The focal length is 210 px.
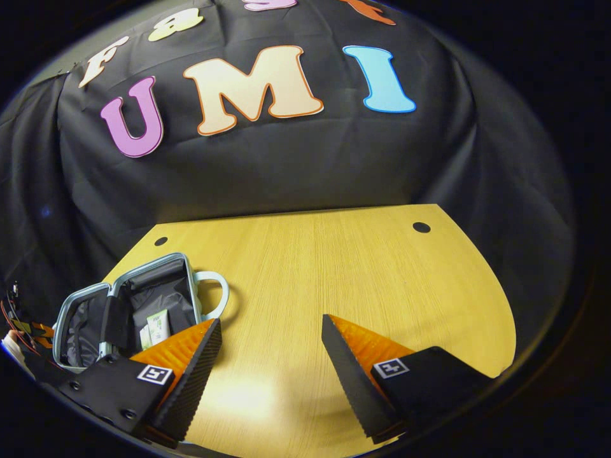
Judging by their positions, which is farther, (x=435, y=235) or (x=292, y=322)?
(x=435, y=235)

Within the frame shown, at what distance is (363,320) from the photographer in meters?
0.332

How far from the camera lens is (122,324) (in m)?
0.251

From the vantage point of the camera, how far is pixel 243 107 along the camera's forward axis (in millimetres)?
464

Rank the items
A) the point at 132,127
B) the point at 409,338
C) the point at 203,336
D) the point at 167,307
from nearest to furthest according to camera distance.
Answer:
the point at 203,336 → the point at 409,338 → the point at 167,307 → the point at 132,127

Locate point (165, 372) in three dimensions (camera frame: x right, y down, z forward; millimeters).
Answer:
(-59, 75, 52)

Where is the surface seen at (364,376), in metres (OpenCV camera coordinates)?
(0.033, 0.077, 0.069)

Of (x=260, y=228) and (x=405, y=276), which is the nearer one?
(x=405, y=276)

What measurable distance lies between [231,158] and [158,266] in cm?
41.1

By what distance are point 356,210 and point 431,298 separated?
1.369 ft

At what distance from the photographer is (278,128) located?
0.513 metres

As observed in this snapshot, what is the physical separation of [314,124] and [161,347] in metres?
0.614

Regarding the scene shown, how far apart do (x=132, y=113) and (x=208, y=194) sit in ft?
1.522

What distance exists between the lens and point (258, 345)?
29.7cm

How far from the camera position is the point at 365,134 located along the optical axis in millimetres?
530

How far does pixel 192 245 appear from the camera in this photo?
0.582 meters

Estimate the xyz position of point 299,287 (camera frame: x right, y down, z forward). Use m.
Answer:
(-0.010, 0.141, 0.418)

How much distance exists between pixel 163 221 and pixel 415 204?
3.241 feet

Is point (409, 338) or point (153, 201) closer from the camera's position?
point (409, 338)

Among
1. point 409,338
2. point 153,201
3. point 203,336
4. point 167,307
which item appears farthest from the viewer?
point 153,201

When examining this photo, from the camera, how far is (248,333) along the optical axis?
32.0 cm

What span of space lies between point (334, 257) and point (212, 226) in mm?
455

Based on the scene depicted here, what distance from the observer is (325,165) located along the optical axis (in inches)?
23.08
